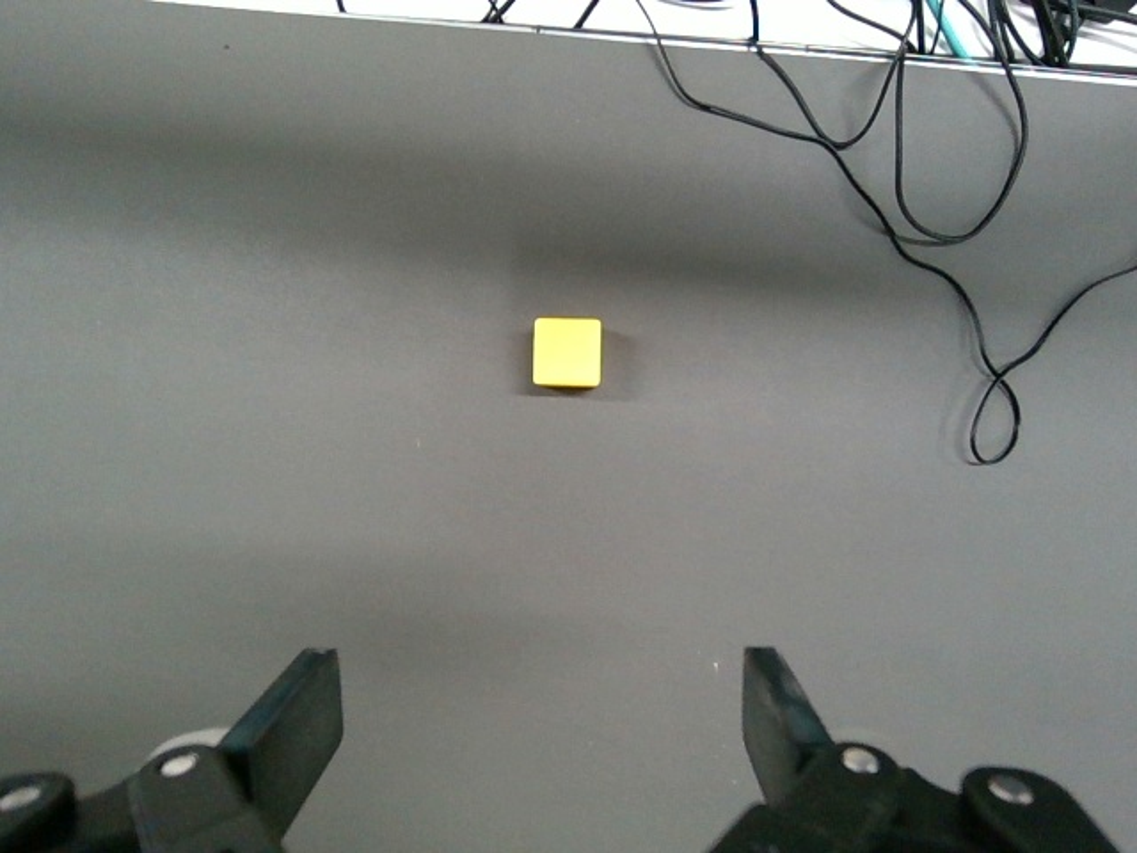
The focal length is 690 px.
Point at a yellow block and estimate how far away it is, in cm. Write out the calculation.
Location: (565, 342)
Edge pixels: (533, 352), (601, 352)
Size in pixels = 601 − 533 = 68 px
Real size ≈ 5.1 cm
Distance from the camera = focal length × real size ÷ size in pixels = 690 × 5.1 ÷ 68 = 51.7 cm
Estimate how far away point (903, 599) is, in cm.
56.4
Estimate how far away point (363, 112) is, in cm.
56.1
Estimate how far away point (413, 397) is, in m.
0.57
